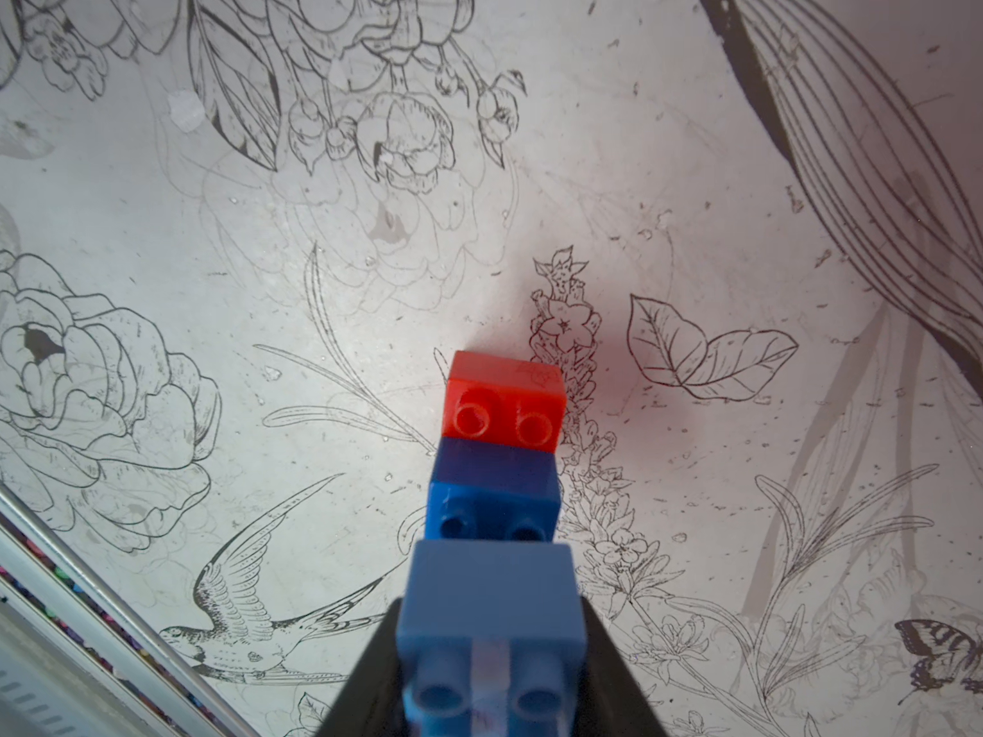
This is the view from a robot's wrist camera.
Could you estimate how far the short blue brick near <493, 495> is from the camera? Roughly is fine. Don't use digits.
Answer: Ten centimetres
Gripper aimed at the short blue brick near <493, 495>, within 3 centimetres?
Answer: Yes
